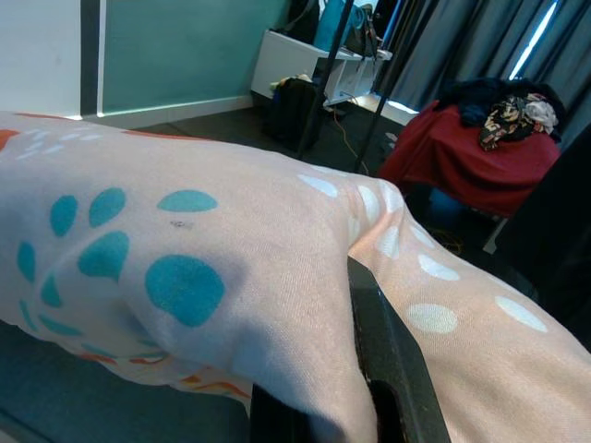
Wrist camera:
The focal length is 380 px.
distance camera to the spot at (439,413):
0.06 metres
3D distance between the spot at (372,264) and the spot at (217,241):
0.06 metres
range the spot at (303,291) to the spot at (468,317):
0.06 metres
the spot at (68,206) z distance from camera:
0.09 metres
